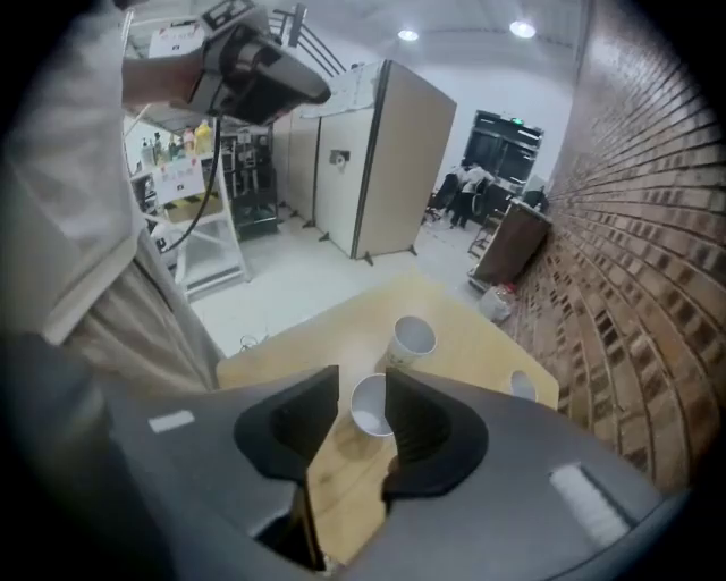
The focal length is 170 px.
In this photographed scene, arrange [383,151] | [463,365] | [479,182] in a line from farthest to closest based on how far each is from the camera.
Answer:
[479,182] > [383,151] > [463,365]

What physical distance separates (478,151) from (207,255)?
6.179m

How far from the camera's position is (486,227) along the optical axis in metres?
2.462

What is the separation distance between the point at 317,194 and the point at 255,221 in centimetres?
81.6

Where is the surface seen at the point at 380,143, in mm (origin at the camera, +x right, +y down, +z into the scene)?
(140, -1094, 1122)

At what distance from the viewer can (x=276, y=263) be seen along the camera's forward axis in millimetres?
1584

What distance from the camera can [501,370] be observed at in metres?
0.313

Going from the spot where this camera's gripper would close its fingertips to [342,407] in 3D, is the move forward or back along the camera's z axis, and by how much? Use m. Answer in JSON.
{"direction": "forward", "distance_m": 0.125}

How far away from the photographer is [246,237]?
1833 mm

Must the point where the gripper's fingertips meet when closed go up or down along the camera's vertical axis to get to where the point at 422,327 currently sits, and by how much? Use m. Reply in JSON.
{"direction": "down", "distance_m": 0.025}

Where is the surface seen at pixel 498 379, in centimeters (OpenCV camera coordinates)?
(30.7, 22.0, 29.6)

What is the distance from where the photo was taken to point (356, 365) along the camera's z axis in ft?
0.953

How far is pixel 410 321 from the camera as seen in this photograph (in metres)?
0.286

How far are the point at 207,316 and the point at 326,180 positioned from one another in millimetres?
1727

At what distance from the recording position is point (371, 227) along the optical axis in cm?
166.1

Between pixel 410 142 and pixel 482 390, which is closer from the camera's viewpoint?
pixel 482 390

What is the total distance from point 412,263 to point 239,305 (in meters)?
1.811

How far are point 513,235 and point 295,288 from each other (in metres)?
2.003

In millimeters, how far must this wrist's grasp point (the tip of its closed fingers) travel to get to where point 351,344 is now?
225

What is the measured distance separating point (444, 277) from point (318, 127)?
224.6cm

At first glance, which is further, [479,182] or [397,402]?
[479,182]

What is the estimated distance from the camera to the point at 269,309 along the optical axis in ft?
3.906

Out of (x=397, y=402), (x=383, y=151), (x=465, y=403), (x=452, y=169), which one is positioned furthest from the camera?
(x=452, y=169)

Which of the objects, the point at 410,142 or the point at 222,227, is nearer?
the point at 410,142

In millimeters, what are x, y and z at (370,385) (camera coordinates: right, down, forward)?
(10, 135, 205)

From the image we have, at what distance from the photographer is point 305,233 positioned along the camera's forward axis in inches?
83.74

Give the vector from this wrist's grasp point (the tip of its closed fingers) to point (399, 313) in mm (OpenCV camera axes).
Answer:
(96, 22, 295)
